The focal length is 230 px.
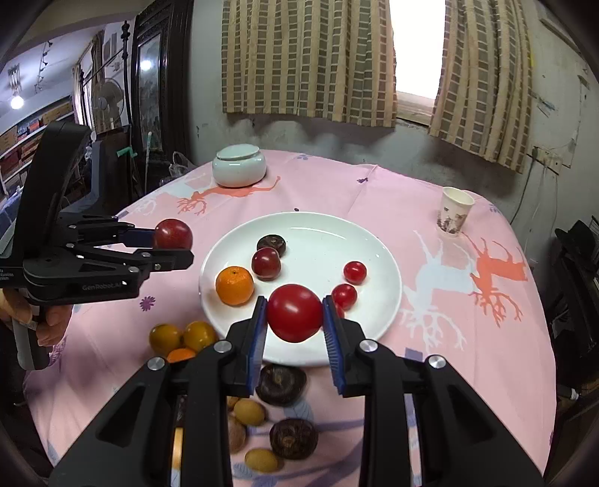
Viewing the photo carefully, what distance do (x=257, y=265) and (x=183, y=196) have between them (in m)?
0.341

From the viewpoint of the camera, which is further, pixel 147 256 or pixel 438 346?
pixel 438 346

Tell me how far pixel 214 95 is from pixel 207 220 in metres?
1.197

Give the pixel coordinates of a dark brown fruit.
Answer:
(271,244)

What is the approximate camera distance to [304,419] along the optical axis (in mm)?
172

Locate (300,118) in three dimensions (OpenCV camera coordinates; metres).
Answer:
(0.019, -0.644, 1.052)

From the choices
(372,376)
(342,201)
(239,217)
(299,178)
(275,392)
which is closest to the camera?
(372,376)

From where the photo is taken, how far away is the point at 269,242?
0.331 meters

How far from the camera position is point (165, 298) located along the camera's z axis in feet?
0.914

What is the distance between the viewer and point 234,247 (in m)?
0.339

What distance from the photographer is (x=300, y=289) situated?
0.389 feet

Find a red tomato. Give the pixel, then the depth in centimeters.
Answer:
[295, 311], 10.8 centimeters

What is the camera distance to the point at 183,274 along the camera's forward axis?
315 mm

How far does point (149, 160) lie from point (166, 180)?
1.632 ft

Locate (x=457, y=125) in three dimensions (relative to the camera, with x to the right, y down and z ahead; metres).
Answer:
(0.638, -0.473, 0.654)

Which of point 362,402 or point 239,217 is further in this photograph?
point 239,217

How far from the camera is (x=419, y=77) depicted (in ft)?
2.376

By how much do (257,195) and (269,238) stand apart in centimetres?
18.8

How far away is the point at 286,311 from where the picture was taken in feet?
0.356
